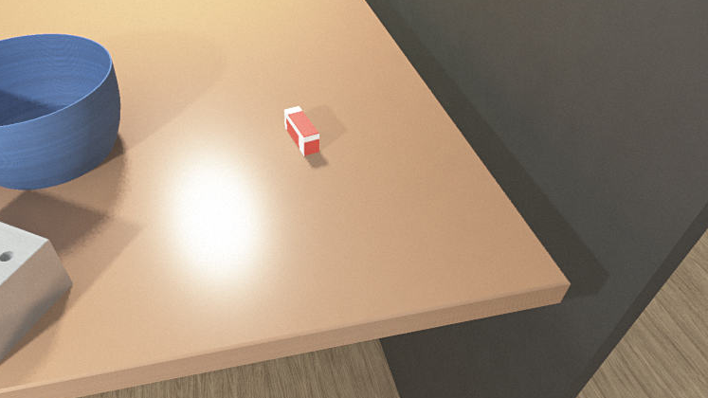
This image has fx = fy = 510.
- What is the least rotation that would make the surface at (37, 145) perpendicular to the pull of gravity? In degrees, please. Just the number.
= 85
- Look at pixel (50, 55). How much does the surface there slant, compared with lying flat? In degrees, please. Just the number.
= 86
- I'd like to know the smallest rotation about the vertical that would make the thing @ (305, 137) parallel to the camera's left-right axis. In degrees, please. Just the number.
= 63
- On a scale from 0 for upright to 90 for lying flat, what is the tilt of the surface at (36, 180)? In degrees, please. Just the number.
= 24
